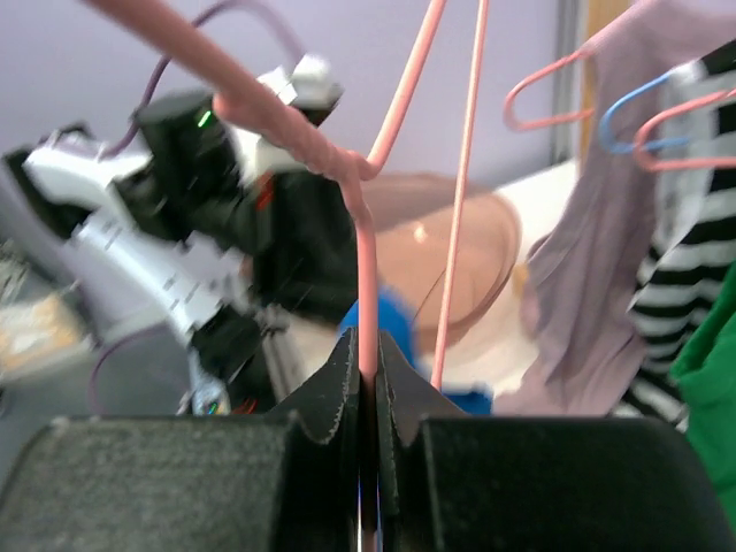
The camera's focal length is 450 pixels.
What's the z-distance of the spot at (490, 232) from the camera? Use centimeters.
I'd estimate 73.5 cm.
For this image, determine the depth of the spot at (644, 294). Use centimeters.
Around 36.4 cm.
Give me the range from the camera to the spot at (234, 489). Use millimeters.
About 34 mm.
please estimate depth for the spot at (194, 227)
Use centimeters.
Roughly 36.2 cm from the viewpoint.
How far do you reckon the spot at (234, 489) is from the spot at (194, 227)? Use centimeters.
roughly 36.0 cm
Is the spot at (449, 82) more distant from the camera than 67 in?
no
